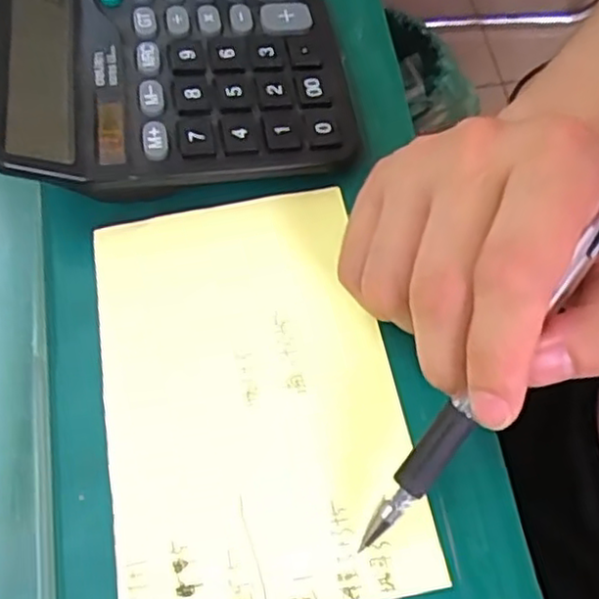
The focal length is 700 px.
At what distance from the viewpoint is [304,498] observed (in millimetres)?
238

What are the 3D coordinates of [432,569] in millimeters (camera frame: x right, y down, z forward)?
(41, 83, 227)

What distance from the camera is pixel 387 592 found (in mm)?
225

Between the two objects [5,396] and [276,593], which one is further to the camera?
[5,396]

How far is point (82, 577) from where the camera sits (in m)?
0.227

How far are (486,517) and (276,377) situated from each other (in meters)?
0.082

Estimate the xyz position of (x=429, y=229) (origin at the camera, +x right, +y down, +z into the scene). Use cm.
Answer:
(3.9, -2.1, 21.0)

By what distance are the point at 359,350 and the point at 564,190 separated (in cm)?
9.3

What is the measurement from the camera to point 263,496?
0.784ft

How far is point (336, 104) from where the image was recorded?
0.936 ft

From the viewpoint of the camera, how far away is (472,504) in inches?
9.06

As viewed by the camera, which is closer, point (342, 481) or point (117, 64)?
point (342, 481)

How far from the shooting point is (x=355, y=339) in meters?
0.255

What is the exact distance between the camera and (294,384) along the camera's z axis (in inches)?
9.96

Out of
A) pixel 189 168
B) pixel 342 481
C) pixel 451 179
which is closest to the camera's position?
pixel 451 179

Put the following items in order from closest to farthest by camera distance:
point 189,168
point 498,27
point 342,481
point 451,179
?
point 451,179 < point 342,481 < point 189,168 < point 498,27

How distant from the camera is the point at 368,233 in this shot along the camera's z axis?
0.768 ft

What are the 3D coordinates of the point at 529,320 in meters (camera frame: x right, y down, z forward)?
(0.062, 0.005, 0.191)

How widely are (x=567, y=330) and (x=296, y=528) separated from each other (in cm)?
10.6

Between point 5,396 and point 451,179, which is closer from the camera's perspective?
point 451,179

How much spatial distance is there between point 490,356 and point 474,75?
1.225 m

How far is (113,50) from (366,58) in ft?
0.379

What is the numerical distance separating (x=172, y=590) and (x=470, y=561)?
3.67 inches
